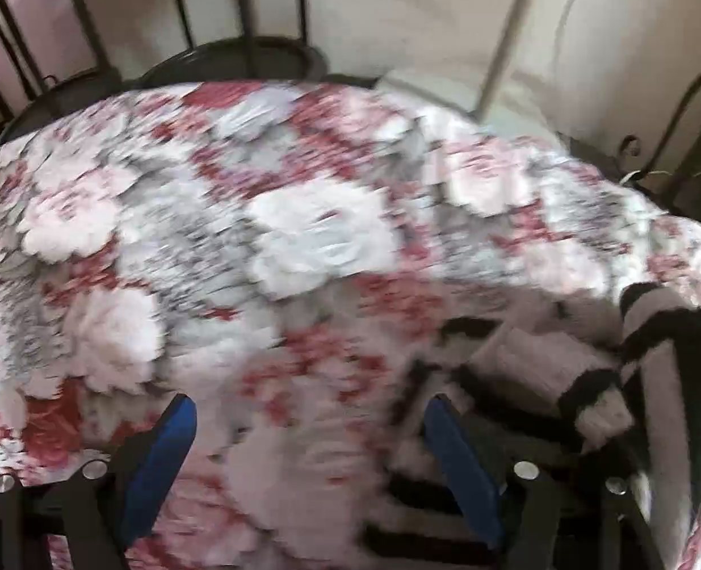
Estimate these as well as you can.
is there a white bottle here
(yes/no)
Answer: no
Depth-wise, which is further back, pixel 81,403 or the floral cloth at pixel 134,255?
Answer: the floral cloth at pixel 134,255
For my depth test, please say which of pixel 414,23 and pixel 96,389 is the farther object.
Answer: pixel 414,23
